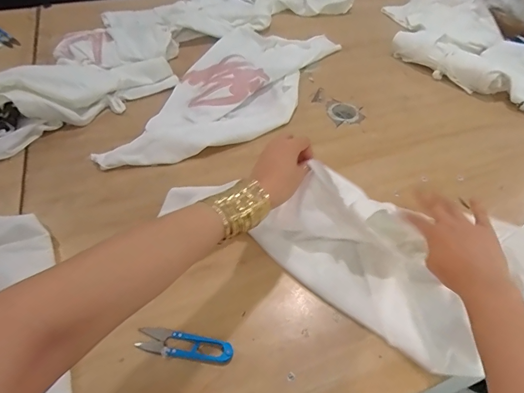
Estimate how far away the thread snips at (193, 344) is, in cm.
42.0
